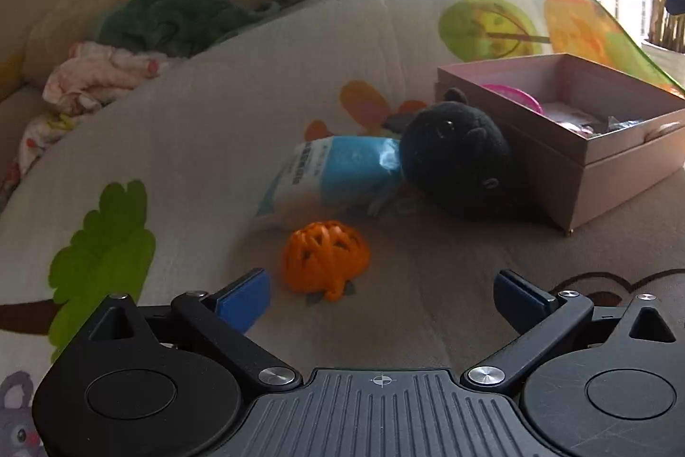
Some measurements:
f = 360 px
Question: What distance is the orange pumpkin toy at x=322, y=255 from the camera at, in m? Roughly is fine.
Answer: 0.21m.

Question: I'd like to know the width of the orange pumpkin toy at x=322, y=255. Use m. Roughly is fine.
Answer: 0.05m.

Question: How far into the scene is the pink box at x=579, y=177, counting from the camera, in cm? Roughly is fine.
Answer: 20cm.

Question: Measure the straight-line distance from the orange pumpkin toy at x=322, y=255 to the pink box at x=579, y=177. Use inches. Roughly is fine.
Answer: 7in.

